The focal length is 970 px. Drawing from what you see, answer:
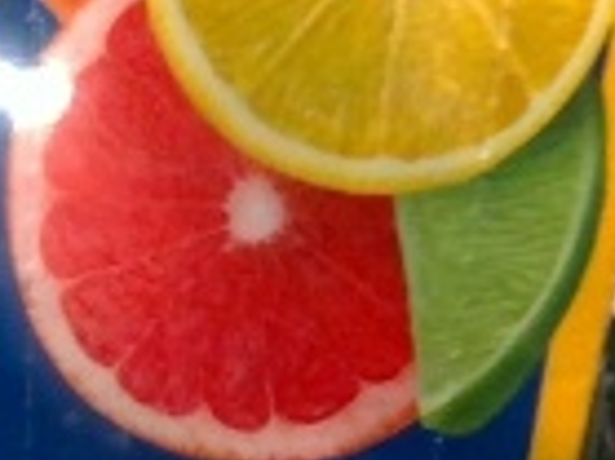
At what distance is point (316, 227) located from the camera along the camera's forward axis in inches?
2.33

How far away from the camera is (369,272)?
0.198ft

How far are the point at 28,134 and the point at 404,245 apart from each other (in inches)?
0.92

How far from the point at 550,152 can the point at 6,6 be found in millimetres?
33

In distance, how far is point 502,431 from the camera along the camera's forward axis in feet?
0.211

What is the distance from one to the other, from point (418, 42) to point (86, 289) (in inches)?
0.94

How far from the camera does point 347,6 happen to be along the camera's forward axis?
2.21 inches

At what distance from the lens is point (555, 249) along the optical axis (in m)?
0.063

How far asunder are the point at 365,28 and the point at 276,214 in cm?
1.2

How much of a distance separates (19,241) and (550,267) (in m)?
0.032

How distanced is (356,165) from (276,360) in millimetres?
13

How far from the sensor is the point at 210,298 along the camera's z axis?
0.059m

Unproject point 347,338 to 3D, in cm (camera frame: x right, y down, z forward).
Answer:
(0.2, 0.7, 6.1)

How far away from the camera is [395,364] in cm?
6.2

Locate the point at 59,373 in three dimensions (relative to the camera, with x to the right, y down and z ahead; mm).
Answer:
(-15, 9, 58)

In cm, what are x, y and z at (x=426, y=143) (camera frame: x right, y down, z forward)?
(0.7, -0.5, 5.9)

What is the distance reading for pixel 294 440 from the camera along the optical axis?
62 mm

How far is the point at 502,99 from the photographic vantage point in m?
0.060
